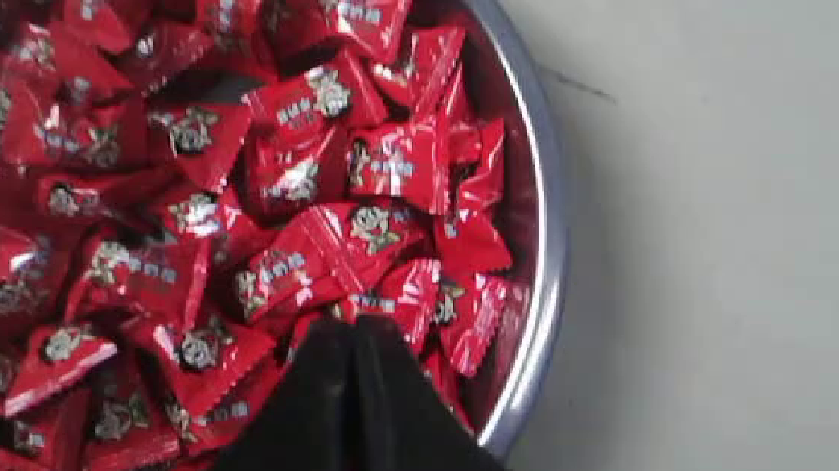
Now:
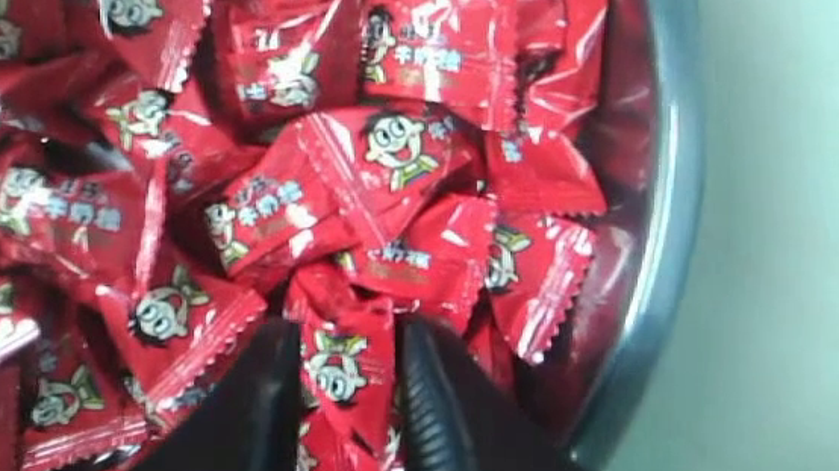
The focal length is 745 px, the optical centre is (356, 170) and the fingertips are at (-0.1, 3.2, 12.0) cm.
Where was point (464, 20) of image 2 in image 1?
[415, 144]
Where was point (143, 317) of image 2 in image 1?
[186, 350]
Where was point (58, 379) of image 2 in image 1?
[117, 401]
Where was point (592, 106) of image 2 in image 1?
[500, 197]
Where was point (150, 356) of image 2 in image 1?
[189, 381]
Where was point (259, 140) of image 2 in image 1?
[274, 227]
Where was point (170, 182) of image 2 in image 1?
[211, 253]
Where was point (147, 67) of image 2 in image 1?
[199, 177]
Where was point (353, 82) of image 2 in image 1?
[341, 186]
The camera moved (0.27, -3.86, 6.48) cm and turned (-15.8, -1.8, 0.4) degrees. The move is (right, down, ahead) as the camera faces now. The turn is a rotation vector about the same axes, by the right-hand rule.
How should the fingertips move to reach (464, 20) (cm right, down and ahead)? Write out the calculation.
Match in image 1: (415, 144)
Lens distortion: small
Corrected for the turn = (415, 144) rotated by (15.8, 1.8, -0.4) degrees = (441, -70)
Shift in y = -70 − 20 = -90 px
Pixels from centre = -70 − 170 = -240 px
Depth = (focal length × move down − pixels from centre × move ahead) / shift = (745 × (-3.86) − (-240) × 6.48) / (-90) = (-2875.7 − (-1555.2)) / (-90) = -1320.5 / (-90) = 14.7 cm
Right of the camera = (x − centre x) × depth / focal length = (464 − 356) × 14.7 / 745 = 2.1 cm
Down from the camera = (y − centre y) × depth / focal length = (20 − 170) × 14.7 / 745 = -3.0 cm
From the fingertips = (right, down, depth) − fingertips = (2.1, -3.0, 14.7) − (-0.1, 3.2, 12.0) = (2.2, -6.2, 2.7) cm
If I closed now, would that point be between the fingertips? no
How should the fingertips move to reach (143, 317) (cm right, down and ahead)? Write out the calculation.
Match in image 1: (186, 350)
Lens distortion: small
Corrected for the turn = (186, 350) rotated by (15.8, 1.8, -0.4) degrees = (215, 142)
Shift in y = 142 − 317 = -175 px
Pixels from centre = 142 − 170 = -28 px
Depth = (focal length × move down − pixels from centre × move ahead) / shift = (745 × (-3.86) − (-28) × 6.48) / (-175) = (-2875.7 − (-181.44)) / (-175) = -2694.26 / (-175) = 15.4 cm
Right of the camera = (x − centre x) × depth / focal length = (143 − 356) × 15.4 / 745 = -4.4 cm
Down from the camera = (y − centre y) × depth / focal length = (317 − 170) × 15.4 / 745 = 3.0 cm
From the fingertips = (right, down, depth) − fingertips = (-4.4, 3.0, 15.4) − (-0.1, 3.2, 12.0) = (-4.3, -0.2, 3.4) cm
If I closed now, would that point be between the fingertips? no
